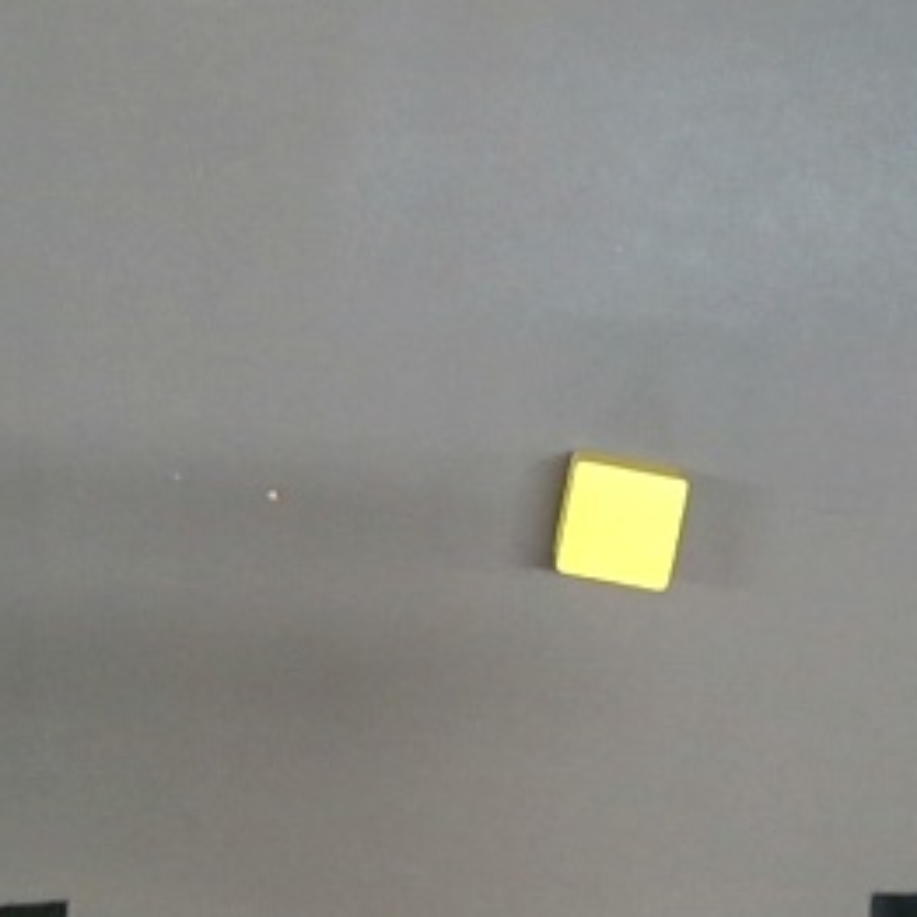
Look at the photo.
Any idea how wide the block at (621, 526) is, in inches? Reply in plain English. A grasp on the block at (621, 526) requires a jaw opening of about 2.1in.
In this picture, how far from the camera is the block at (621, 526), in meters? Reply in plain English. Seen from the camera, the block at (621, 526) lies at a depth of 0.581m.
